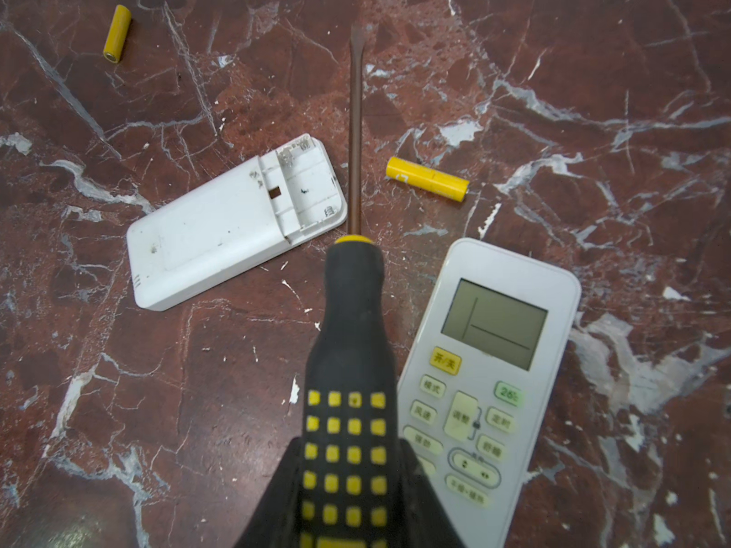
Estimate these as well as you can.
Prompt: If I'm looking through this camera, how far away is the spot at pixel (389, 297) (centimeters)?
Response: 16.1 centimeters

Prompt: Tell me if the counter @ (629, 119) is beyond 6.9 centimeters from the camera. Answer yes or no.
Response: Yes

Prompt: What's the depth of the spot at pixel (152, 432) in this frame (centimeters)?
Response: 16.1 centimeters

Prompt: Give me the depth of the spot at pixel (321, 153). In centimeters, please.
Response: 17.5 centimeters

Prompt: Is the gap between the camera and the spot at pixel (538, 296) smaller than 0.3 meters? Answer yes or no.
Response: Yes

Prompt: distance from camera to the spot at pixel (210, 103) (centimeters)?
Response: 20.9 centimeters

